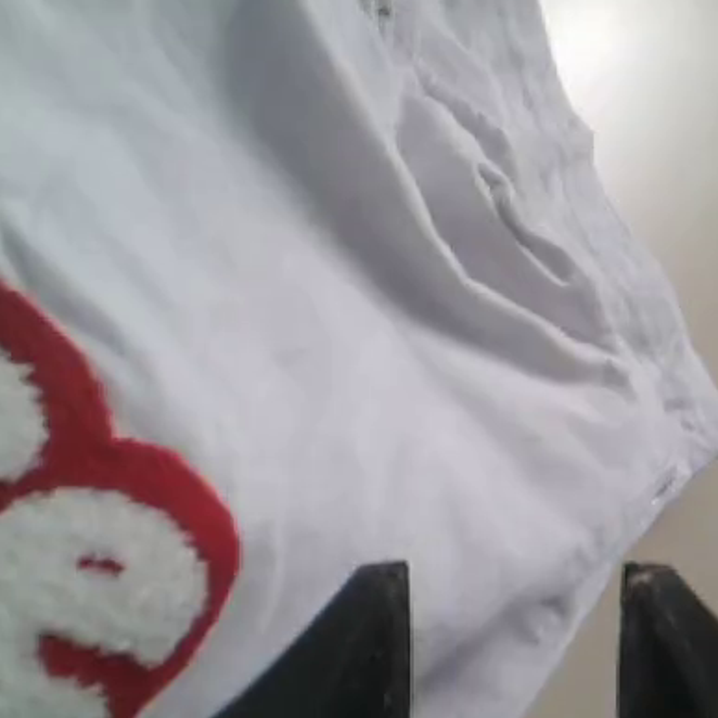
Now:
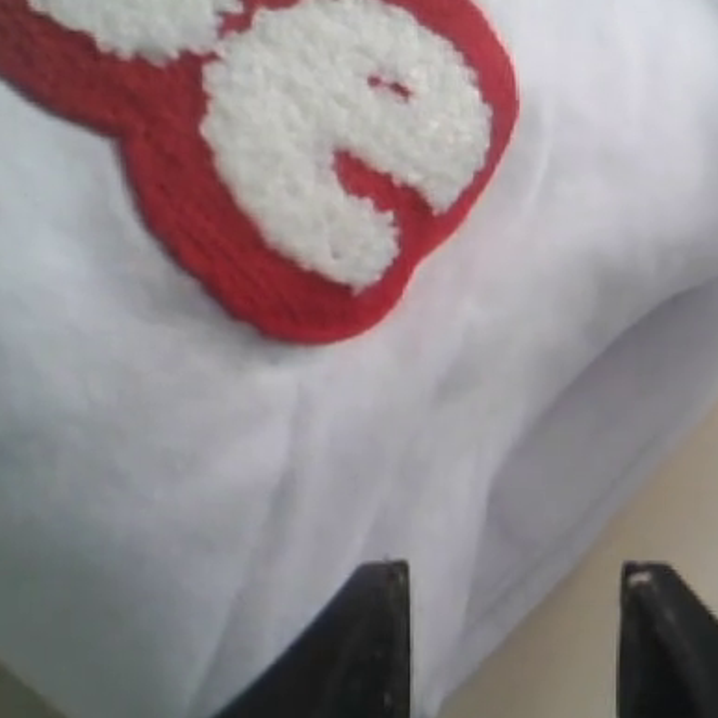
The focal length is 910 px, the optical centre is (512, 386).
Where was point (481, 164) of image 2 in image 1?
[200, 612]
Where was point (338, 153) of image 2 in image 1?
[42, 639]
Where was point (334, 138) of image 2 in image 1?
[39, 625]
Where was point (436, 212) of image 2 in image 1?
[151, 668]
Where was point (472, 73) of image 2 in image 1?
[186, 535]
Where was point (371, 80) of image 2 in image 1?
[81, 563]
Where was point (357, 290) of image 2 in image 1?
out of view
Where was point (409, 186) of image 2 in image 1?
[117, 654]
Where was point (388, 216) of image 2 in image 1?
[96, 687]
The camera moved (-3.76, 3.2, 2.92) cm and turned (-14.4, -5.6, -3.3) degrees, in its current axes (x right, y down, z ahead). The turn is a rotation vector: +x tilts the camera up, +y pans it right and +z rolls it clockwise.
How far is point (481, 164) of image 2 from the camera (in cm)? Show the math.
In image 1: (200, 612)
Lens distortion: small
Corrected for the turn = (200, 612) rotated by (14.4, 5.6, 3.3) degrees = (298, 361)
Disparity in y = 361 − 164 = 197 px
Pixels from centre = 361 − 386 = -25 px
Depth = (focal length × move down − pixels from centre × move ahead) ÷ disparity = (910 × 3.2 − (-25) × 2.92) ÷ 197 = (2912 − (-73)) ÷ 197 = 2985 ÷ 197 = 15.2 cm
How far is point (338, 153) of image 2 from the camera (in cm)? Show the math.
In image 1: (42, 639)
Lens distortion: small
Corrected for the turn = (42, 639) rotated by (14.4, 5.6, 3.3) degrees = (156, 376)
Disparity in y = 376 − 153 = 223 px
Pixels from centre = 376 − 386 = -10 px
Depth = (focal length × move down − pixels from centre × move ahead) ÷ disparity = (910 × 3.2 − (-10) × 2.92) ÷ 223 = (2912 − (-29.2)) ÷ 223 = 2941.2 ÷ 223 = 13.2 cm
